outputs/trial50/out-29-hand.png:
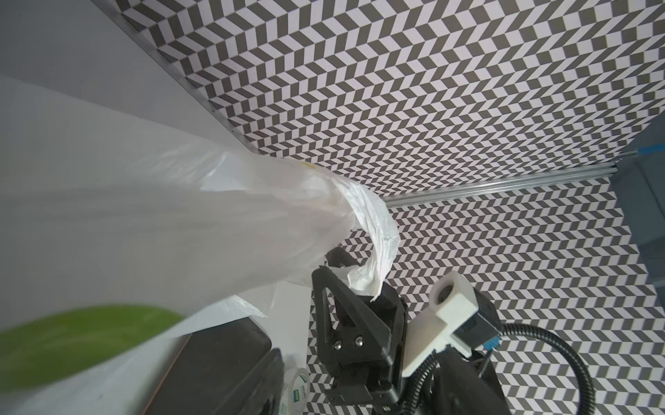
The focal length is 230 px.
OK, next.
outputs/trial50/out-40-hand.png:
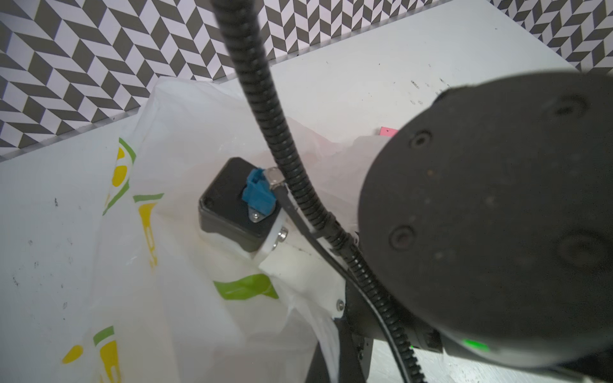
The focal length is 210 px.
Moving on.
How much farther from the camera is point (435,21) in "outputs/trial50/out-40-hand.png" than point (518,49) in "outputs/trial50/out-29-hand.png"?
8.6 centimetres

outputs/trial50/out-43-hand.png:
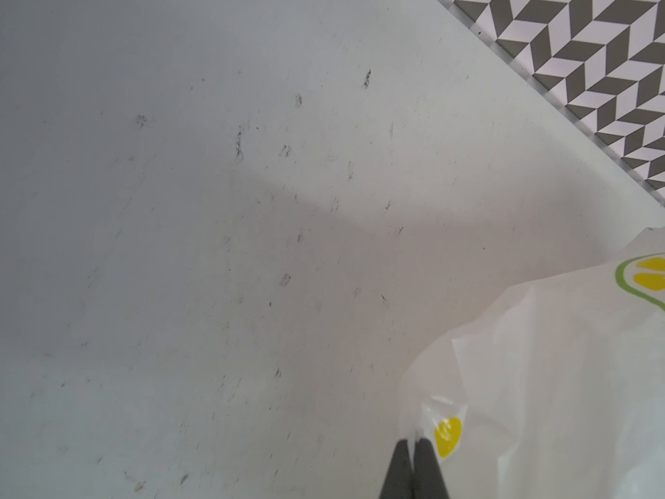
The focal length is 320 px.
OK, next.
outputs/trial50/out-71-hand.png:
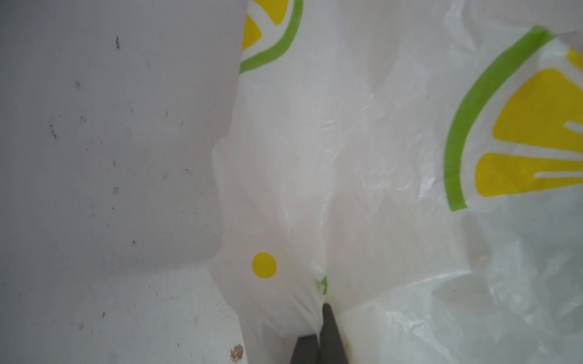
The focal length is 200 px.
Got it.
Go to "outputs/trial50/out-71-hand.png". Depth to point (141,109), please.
about 19.0 centimetres

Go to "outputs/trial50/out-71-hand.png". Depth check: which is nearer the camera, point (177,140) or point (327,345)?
point (327,345)

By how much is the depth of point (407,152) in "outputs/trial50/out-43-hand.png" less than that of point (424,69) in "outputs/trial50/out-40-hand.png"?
18.7 centimetres

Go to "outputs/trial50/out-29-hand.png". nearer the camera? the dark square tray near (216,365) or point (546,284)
the dark square tray near (216,365)

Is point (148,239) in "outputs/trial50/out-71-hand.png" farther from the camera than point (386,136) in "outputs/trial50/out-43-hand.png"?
no

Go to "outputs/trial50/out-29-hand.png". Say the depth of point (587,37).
about 37.0 centimetres

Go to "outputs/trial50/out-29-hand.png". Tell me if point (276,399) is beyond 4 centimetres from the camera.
yes

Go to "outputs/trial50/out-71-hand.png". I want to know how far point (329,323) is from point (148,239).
about 16.9 centimetres

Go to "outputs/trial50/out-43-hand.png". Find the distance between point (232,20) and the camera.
about 20.7 centimetres

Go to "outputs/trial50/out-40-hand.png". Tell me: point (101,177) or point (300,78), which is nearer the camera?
point (101,177)

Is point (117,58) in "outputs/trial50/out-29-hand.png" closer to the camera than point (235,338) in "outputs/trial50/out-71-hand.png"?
no

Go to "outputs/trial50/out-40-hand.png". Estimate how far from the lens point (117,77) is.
about 32.8 centimetres

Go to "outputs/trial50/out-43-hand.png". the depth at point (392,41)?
about 24.4 centimetres

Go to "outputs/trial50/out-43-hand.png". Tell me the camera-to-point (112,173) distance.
about 17.0 centimetres

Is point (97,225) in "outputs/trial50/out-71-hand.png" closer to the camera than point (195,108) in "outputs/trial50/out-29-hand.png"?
yes

